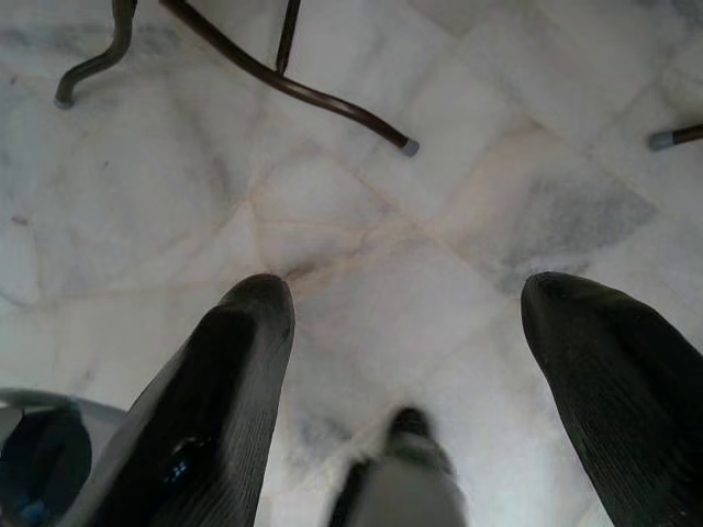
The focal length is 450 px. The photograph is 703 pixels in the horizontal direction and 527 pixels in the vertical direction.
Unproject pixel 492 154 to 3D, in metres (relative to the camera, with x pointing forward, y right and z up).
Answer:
(0.702, 0.220, 0.171)

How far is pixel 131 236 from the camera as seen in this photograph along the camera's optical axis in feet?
2.490

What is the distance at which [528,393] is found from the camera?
630 mm

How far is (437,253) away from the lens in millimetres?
679

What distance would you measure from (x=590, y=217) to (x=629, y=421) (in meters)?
0.691

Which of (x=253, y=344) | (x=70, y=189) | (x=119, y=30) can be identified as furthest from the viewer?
(x=70, y=189)

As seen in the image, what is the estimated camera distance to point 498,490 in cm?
61.3

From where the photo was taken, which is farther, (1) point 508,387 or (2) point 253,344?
(1) point 508,387

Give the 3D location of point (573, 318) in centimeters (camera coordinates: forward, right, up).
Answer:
(7.9, 3.9, -1.0)

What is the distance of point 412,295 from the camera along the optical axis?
0.670 meters

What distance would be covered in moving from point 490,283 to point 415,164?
21.9 cm

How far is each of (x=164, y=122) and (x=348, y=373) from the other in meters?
0.561

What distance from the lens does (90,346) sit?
0.715 metres

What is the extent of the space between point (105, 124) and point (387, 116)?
530 mm

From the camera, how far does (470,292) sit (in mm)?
664

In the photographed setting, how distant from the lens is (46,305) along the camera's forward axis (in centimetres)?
75.0

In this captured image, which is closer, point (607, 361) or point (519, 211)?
point (607, 361)

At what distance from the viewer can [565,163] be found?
69.3 cm

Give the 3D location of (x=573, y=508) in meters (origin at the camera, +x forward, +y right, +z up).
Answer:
(0.599, 0.296, -0.330)

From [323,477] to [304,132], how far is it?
1.746 ft

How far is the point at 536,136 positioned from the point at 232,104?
0.516 m

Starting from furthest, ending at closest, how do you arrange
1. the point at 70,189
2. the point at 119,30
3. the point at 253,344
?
the point at 70,189 > the point at 119,30 > the point at 253,344
